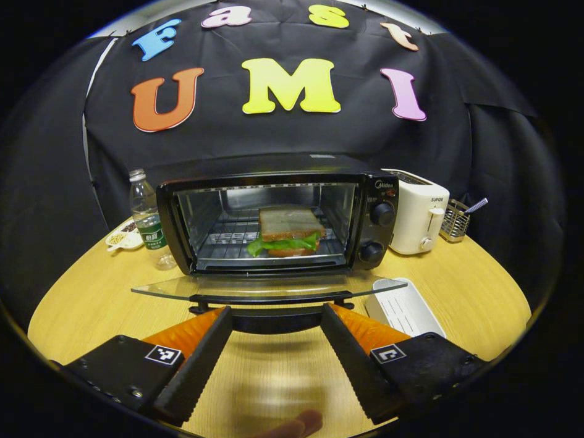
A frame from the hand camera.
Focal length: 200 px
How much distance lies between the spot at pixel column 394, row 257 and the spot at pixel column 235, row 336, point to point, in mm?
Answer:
From the spot at pixel column 394, row 257 to the spot at pixel column 235, row 336 it is 317 millimeters.
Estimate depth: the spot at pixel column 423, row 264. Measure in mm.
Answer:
The spot at pixel column 423, row 264 is at a depth of 313 millimeters.
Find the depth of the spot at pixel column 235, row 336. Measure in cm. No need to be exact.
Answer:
The distance between the lens and the spot at pixel column 235, row 336 is 20 centimeters.
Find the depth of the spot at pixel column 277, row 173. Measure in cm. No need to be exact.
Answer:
The camera sees the spot at pixel column 277, row 173 at a depth of 22 centimeters.
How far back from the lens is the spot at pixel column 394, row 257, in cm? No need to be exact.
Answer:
The camera is separated from the spot at pixel column 394, row 257 by 34 centimeters.
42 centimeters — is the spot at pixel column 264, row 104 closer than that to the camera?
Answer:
no
